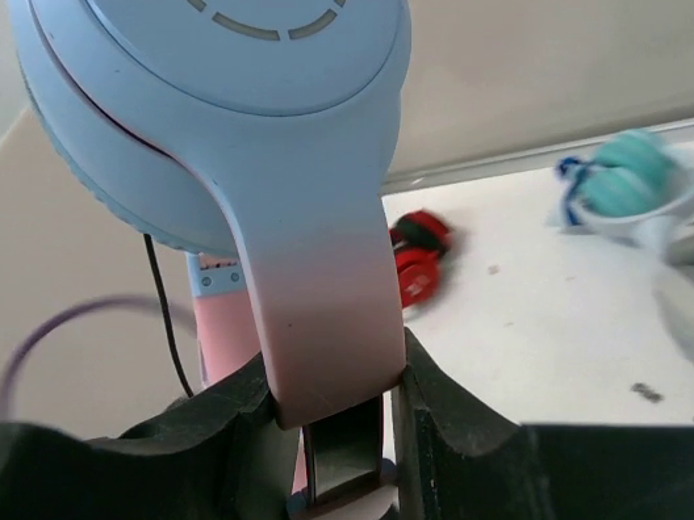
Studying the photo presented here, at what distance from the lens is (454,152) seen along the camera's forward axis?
0.893 meters

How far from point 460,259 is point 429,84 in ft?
0.864

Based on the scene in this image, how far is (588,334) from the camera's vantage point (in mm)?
563

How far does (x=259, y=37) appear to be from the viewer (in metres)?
0.092

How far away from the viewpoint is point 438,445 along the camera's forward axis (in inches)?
2.58

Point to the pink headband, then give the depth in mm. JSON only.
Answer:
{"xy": [329, 290], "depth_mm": 94}

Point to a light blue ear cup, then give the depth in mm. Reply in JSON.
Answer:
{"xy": [212, 79], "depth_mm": 87}

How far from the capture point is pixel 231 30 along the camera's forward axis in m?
0.090

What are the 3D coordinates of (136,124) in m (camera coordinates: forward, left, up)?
(0.087, 0.035, 0.022)

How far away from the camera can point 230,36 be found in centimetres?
9.0

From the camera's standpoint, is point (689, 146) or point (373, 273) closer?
point (373, 273)

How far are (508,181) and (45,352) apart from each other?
717 millimetres

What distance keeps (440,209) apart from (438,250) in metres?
0.132

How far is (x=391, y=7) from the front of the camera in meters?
0.107

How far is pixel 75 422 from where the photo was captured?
75.7 cm

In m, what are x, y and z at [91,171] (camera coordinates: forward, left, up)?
(0.096, 0.047, 0.016)

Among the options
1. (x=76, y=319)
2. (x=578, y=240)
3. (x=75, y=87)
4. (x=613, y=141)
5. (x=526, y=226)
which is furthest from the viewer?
(x=76, y=319)

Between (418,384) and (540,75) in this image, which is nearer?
(418,384)
